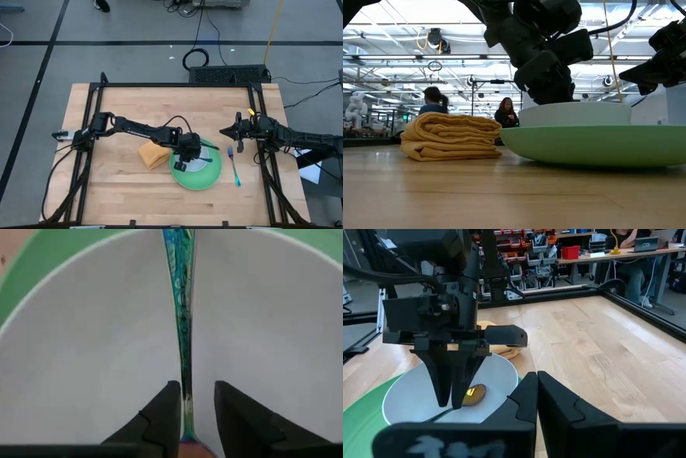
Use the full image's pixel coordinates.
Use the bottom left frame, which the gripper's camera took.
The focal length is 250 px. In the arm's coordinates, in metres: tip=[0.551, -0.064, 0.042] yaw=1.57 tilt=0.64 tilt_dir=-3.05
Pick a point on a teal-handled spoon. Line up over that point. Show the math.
Teal-handled spoon: at (180, 286)
Going straight down, the gripper lands at: (198, 398)
Error right in the picture ≈ -0.007 m
Error up in the picture ≈ 0.042 m
Picture right, in the arm's axes = (cos(yaw), sin(yaw)) = (cos(1.57), sin(1.57)) = (0.001, 1.000)
Picture up, in the arm's axes = (-sin(yaw), cos(yaw)) = (-1.000, 0.001)
Move = error right × picture right + error up × picture up = -0.007 × (0.001, 1.000) + 0.042 × (-1.000, 0.001) = (-0.042, -0.007) m
Goal = tip + move = (0.551, -0.064) + (-0.042, -0.007) = (0.509, -0.071) m
Length of the move = √((-0.042)² + (-0.007)²) = 0.043 m
Lined up before moving (within 0.02 m)? 0.043 ≥ 0.02, so no
